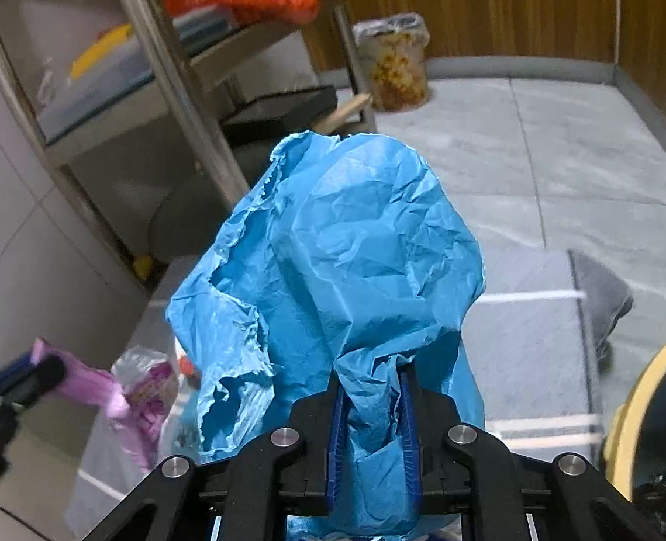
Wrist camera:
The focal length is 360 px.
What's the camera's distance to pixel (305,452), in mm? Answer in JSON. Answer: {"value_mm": 75}
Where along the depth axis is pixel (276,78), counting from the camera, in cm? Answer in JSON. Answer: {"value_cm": 111.3}
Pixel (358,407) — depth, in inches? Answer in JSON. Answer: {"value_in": 3.8}
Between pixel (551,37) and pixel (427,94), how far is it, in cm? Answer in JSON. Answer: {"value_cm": 53.9}
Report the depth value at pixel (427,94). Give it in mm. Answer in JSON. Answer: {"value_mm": 1111}
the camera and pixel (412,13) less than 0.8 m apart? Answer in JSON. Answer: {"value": false}
